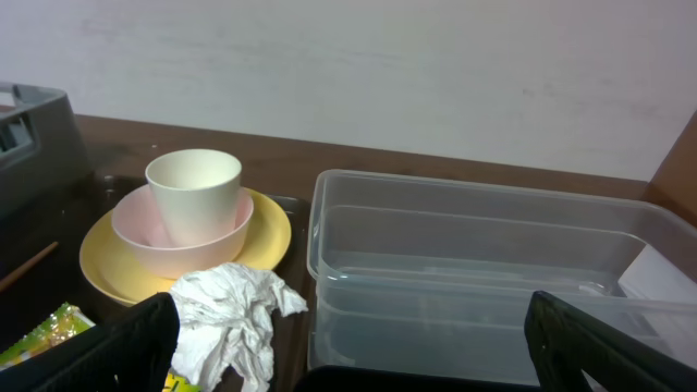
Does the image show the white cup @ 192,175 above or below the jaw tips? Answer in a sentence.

In the image, the white cup @ 192,175 is above the jaw tips.

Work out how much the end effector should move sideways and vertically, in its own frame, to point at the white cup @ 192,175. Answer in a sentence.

Move 14.1 centimeters to the left and 4.7 centimeters down.

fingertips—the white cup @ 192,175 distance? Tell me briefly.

27.2 centimeters away.

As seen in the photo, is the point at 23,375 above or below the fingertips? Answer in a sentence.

The point at 23,375 appears below the fingertips in the photo.

